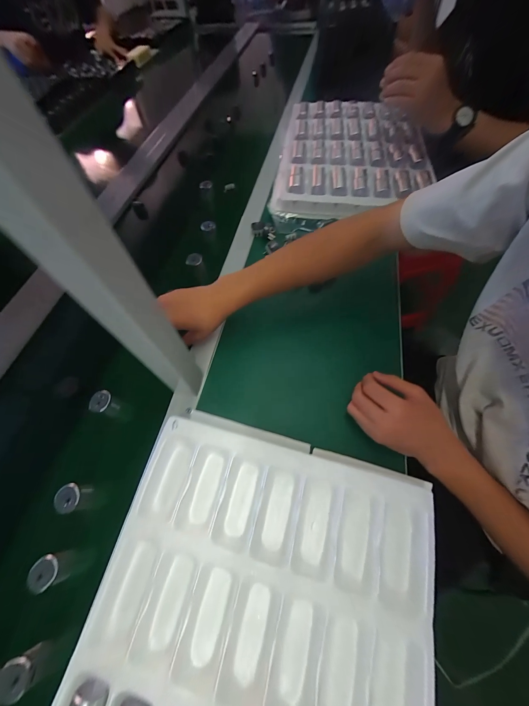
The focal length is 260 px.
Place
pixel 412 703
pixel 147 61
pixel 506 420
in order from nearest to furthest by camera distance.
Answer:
1. pixel 412 703
2. pixel 506 420
3. pixel 147 61

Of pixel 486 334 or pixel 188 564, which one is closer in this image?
pixel 188 564

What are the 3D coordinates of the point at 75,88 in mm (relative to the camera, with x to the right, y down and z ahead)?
(-614, -859, 834)

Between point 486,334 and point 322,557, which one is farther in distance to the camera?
point 486,334

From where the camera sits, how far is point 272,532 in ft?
0.95

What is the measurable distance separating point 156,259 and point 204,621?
2.286 feet

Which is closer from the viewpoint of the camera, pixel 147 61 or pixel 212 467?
pixel 212 467

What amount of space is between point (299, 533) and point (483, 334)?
1.153 ft

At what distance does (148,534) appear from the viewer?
0.29 meters

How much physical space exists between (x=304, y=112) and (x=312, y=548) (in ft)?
3.01

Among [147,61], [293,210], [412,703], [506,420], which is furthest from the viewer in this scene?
[147,61]

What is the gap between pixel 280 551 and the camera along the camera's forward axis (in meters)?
0.28

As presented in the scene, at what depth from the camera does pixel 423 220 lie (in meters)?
0.29

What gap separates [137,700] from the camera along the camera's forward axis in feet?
0.75

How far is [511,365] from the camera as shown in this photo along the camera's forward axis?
335 mm

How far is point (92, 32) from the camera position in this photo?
113.3 cm

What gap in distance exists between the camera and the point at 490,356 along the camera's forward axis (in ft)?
1.16

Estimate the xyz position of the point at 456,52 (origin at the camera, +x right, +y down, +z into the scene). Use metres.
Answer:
(0.423, -0.662, 0.565)

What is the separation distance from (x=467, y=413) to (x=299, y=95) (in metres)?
1.16

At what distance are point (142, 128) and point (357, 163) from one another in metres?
1.44

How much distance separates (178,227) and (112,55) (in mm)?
1074

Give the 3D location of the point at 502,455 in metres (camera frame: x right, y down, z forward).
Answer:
(0.314, 0.135, 0.338)

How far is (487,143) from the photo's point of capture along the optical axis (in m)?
0.51
